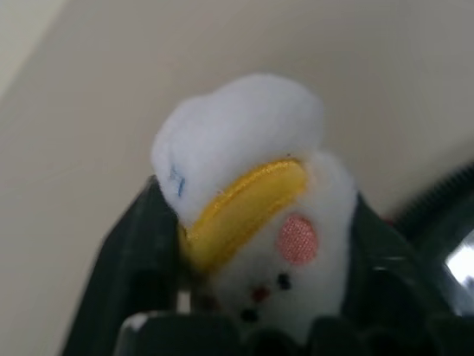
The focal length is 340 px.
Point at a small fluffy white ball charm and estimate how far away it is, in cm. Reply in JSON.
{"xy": [263, 202], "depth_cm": 6.5}
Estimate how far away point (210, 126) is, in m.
0.070
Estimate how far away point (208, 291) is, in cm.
6.9
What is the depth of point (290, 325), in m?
0.066
